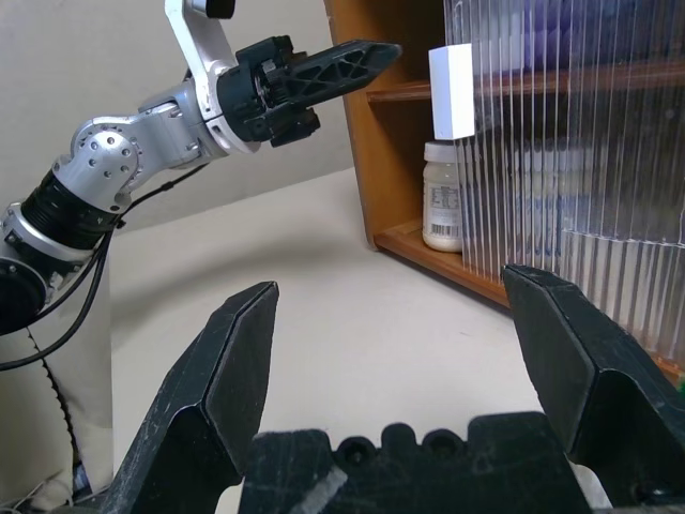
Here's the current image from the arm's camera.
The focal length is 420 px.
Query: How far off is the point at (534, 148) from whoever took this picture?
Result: 10.5 inches
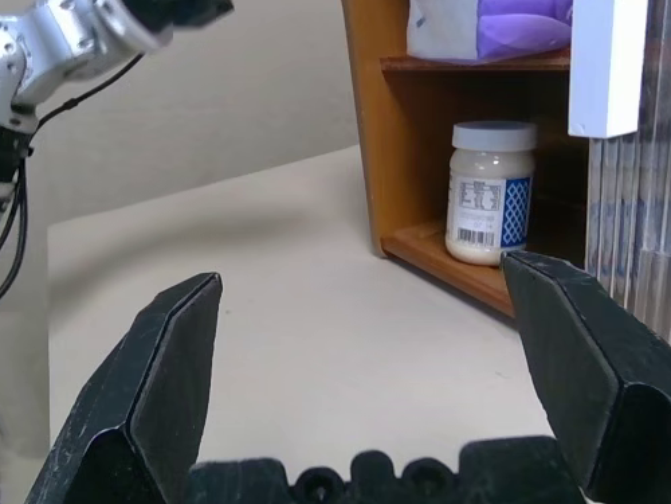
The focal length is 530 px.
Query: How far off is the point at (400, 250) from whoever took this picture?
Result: 16.8 inches
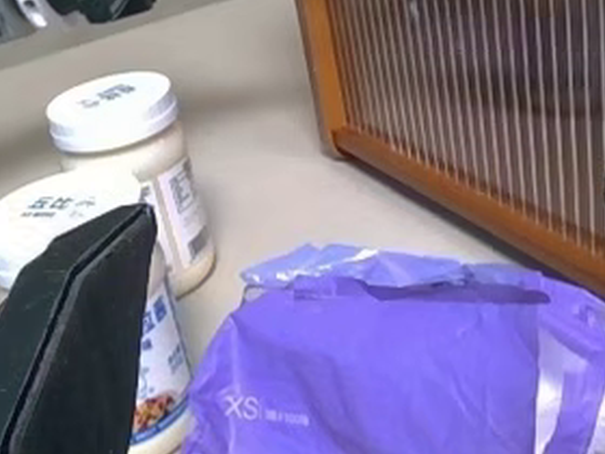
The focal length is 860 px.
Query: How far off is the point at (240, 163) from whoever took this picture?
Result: 19.4 inches
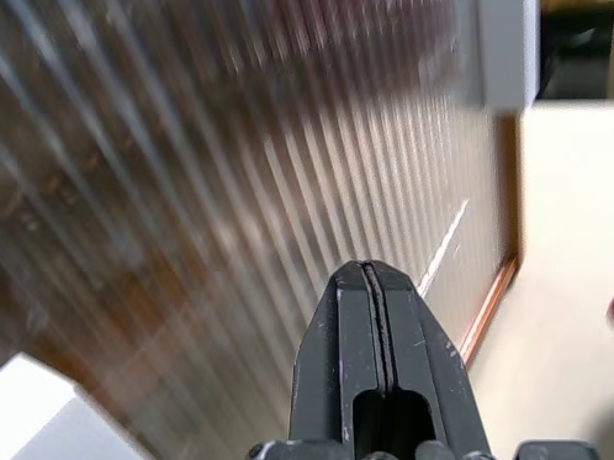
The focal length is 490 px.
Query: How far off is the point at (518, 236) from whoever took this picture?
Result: 11.4 inches
